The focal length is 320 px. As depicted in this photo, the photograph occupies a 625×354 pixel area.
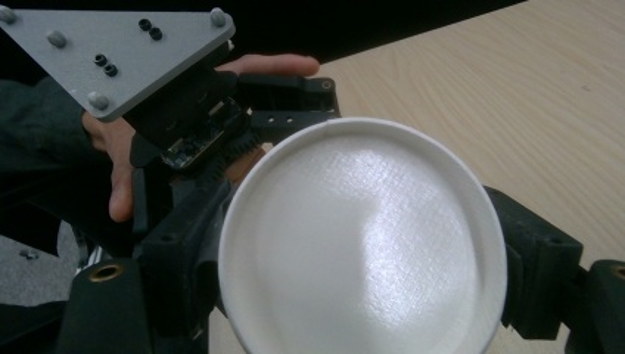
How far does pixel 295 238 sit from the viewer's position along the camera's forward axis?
7.9 cm

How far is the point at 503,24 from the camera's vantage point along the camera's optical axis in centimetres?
39.9

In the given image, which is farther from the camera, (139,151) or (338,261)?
(139,151)

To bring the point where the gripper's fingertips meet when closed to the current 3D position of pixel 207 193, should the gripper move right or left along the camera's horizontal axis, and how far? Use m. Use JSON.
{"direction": "left", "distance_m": 0.037}

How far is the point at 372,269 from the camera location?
0.254ft

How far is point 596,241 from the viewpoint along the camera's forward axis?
0.732ft

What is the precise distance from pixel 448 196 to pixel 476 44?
385 millimetres

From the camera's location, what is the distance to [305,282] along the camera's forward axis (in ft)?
0.25

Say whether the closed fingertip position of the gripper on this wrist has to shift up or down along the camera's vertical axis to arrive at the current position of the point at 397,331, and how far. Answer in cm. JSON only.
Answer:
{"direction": "down", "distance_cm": 2.7}

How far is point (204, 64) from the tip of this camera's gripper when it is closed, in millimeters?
90

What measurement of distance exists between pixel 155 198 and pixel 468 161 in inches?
10.03

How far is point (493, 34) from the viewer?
39.1 cm

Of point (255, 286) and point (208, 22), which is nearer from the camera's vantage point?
point (255, 286)

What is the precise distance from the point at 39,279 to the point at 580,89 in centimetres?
137.9

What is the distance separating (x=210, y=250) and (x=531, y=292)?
72mm

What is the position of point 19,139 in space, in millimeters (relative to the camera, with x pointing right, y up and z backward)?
(-216, 28, -235)

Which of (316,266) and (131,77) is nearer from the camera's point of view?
(316,266)

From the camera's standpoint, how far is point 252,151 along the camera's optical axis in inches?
7.31

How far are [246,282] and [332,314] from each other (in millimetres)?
21

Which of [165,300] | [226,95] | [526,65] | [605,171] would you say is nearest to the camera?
[165,300]

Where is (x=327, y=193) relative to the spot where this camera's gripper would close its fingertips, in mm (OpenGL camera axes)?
(-5, 4, 32)

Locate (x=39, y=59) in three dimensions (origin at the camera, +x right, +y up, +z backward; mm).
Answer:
(-108, 47, -126)

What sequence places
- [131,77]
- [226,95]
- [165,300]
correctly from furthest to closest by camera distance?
[226,95], [131,77], [165,300]

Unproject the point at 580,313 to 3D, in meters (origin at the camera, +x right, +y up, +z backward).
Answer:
(0.054, -0.027, -0.063)

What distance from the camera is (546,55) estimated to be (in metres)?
0.35

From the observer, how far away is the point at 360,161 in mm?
81

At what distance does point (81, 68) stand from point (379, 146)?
0.12 metres
